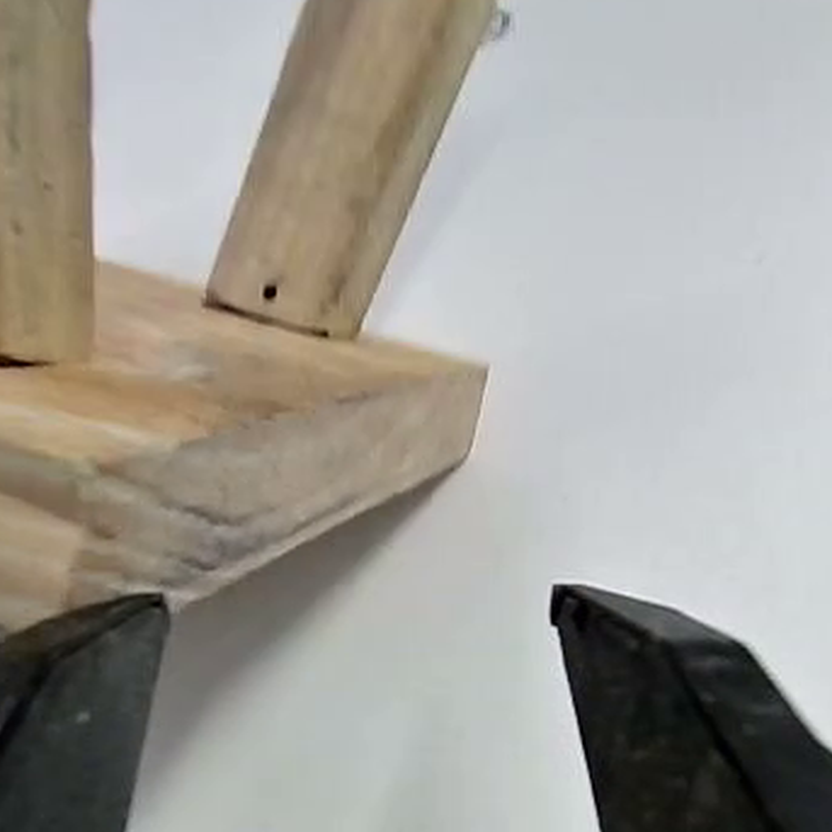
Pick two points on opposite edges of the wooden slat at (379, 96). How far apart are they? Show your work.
Actual span ≈ 4.3 cm
Endpoints: (285, 65), (444, 118)
Apparent span = √((444 − 285)² + (118 − 65)²) = 168 px
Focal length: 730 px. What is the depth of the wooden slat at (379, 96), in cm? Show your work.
Distance from the camera = focal length × actual span / apparent span = 730 × 4.3 / 168 = 18.7 cm
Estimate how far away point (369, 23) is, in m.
0.181
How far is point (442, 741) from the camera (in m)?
0.156
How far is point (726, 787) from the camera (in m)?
0.061
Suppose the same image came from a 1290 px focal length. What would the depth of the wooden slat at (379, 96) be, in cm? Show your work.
Distance from the camera = focal length × actual span / apparent span = 1290 × 4.3 / 168 = 33.0 cm
